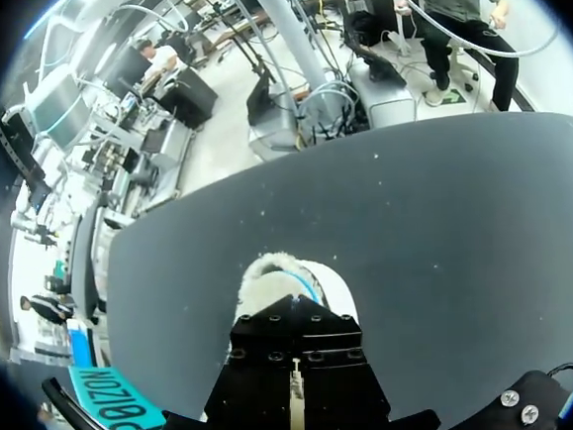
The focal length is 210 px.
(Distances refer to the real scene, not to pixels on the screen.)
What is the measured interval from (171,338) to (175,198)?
162.4 cm

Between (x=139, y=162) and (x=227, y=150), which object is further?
(x=139, y=162)

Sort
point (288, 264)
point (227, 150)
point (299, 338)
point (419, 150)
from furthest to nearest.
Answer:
point (227, 150) > point (419, 150) > point (288, 264) > point (299, 338)

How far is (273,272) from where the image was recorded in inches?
4.90

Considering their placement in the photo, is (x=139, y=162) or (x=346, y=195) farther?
(x=139, y=162)

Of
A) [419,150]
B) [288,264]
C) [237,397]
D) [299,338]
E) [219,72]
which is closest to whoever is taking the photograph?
[237,397]

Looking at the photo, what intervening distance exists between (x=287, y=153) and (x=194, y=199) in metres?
0.786

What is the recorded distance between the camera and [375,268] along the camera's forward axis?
0.151 m

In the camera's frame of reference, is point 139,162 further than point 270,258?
Yes

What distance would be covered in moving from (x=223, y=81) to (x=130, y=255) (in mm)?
2433

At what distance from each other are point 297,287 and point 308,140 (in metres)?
0.948

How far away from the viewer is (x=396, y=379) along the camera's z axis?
0.355 ft

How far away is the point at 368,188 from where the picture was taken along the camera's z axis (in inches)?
6.90

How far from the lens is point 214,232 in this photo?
242 mm

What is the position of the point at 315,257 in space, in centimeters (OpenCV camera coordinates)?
(2.5, 3.6, 17.7)

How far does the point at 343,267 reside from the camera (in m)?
0.163

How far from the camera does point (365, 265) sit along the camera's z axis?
0.155m

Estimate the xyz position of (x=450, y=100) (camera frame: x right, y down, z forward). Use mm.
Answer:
(1029, -745, 867)

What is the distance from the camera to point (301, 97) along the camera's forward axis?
112.8 centimetres

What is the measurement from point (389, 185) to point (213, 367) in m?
0.266

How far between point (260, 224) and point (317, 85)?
85.9 centimetres

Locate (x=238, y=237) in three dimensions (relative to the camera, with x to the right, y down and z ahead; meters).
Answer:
(-0.051, 0.024, 0.221)

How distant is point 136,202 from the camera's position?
2.033 metres
